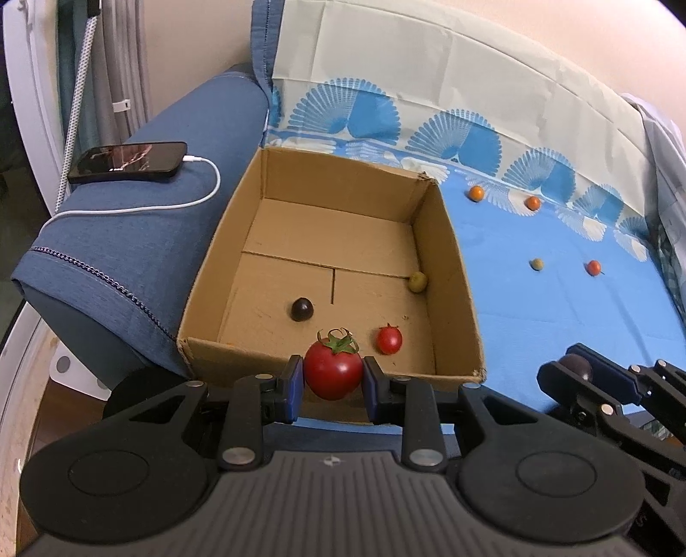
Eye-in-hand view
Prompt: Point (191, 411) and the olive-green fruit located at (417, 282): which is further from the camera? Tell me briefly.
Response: The olive-green fruit located at (417, 282), I'd say.

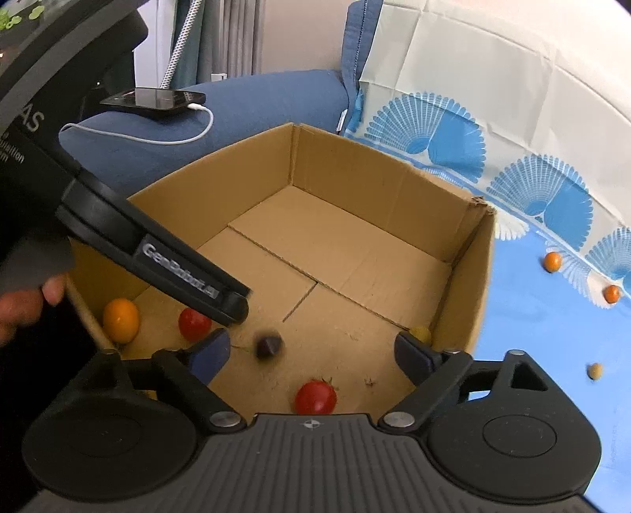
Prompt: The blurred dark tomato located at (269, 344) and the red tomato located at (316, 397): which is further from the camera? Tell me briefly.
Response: The blurred dark tomato, I'd say.

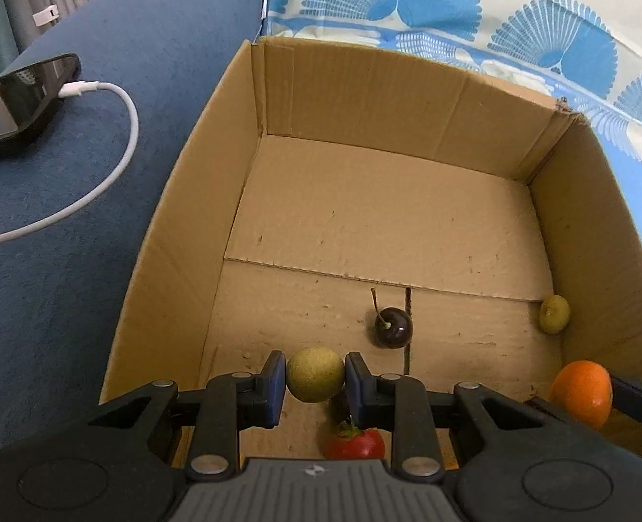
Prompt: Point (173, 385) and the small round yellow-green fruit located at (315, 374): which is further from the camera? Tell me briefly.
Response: The small round yellow-green fruit located at (315, 374), I'd say.

